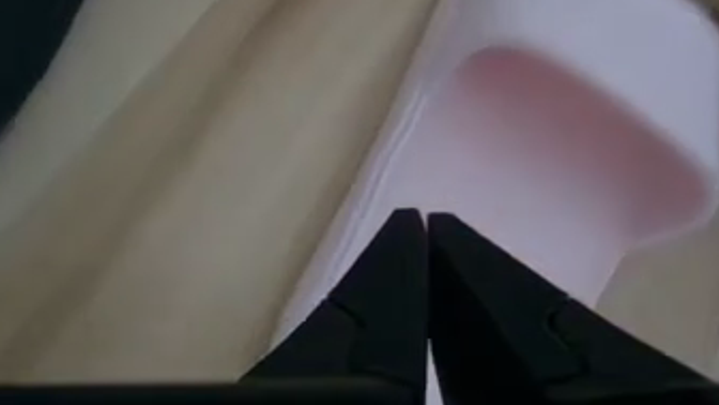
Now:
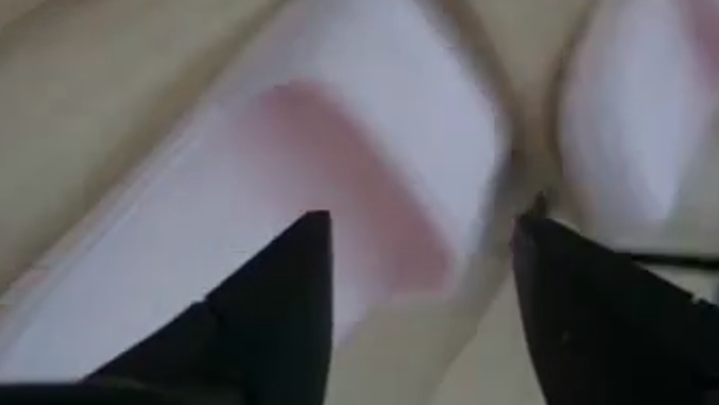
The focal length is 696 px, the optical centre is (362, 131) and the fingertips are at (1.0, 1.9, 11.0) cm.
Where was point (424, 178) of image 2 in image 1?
[649, 107]
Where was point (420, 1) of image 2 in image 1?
out of view
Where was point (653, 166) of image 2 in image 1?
out of view
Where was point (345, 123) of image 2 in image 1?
[553, 70]
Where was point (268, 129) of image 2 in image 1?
[476, 99]
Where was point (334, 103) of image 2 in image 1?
[535, 55]
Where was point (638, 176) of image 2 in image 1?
out of view
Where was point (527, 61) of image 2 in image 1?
out of view
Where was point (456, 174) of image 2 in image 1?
[684, 94]
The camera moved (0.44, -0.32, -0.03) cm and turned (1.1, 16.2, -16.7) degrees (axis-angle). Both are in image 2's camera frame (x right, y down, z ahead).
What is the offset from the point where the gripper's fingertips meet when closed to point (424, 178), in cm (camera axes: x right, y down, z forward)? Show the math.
Match in image 1: (649, 107)
Lens distortion: small, but the point shifts too little to triangulate reliably
Depth ≈ 22.3 cm
Right of the camera = (x − centre x) × depth ÷ focal length = (424 − 362) × 22.3 ÷ 696 = 2.0 cm
Down from the camera = (y − centre y) × depth ÷ focal length = (178 − 131) × 22.3 ÷ 696 = 1.5 cm
From the fingertips = (right, down, depth) − fingertips = (2.0, 1.5, 22.3) − (1.0, 1.9, 11.0) = (1.0, -0.4, 11.3) cm
Between the fingers? no
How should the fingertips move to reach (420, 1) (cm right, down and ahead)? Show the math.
Match in image 1: out of view, so can't triangulate
Depth ≈ 25.6 cm
Right of the camera = (x − centre x) × depth ÷ focal length = (420 − 362) × 25.6 ÷ 696 = 2.1 cm
Down from the camera = (y − centre y) × depth ÷ focal length = (1 − 131) × 25.6 ÷ 696 = -4.8 cm
From the fingertips = (right, down, depth) − fingertips = (2.1, -4.8, 25.6) − (1.0, 1.9, 11.0) = (1.1, -6.7, 14.6) cm
Between the fingers? no
